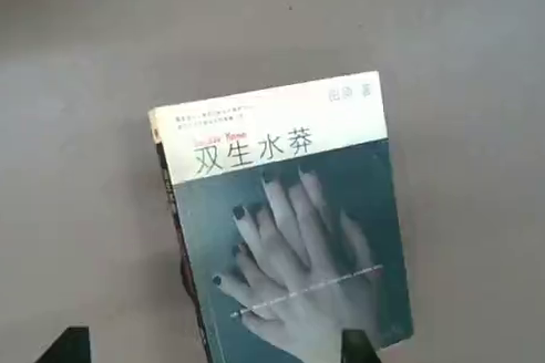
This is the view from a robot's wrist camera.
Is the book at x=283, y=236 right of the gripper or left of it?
right
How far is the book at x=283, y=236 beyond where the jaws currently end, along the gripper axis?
roughly 15.1 centimeters
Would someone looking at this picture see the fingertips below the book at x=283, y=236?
yes
